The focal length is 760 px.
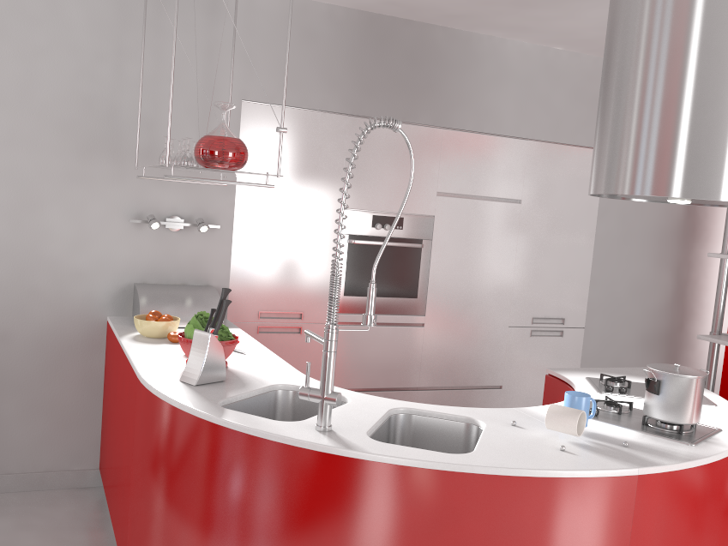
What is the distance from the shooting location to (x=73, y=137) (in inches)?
144

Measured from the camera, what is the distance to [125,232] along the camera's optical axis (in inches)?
150

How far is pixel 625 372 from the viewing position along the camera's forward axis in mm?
3501

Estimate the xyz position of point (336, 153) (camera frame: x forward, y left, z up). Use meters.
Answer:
(4.20, 0.15, 0.66)

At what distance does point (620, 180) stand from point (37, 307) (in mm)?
2723

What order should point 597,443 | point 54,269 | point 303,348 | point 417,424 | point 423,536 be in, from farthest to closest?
point 303,348, point 54,269, point 417,424, point 597,443, point 423,536

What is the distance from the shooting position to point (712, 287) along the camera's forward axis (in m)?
5.45

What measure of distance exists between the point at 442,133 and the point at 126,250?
190 centimetres

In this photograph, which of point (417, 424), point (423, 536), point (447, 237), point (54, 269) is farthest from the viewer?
point (447, 237)

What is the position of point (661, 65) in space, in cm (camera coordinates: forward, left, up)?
(253, -98, 69)

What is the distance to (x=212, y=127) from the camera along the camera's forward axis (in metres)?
3.91

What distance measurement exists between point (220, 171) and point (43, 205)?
1.16m

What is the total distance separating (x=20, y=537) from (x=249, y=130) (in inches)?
86.8

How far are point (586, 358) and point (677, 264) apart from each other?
3.16 feet

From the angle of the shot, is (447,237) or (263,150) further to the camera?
(447,237)

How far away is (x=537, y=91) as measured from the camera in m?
4.67

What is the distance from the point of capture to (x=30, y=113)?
11.7 ft

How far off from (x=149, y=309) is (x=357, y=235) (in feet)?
4.16

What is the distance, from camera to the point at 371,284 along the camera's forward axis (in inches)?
87.3

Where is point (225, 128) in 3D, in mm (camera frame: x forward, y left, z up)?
(2988, 546, 569)

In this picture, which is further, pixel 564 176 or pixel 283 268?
pixel 564 176

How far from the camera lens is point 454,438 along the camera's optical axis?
2506mm

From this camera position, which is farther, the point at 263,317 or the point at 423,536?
the point at 263,317
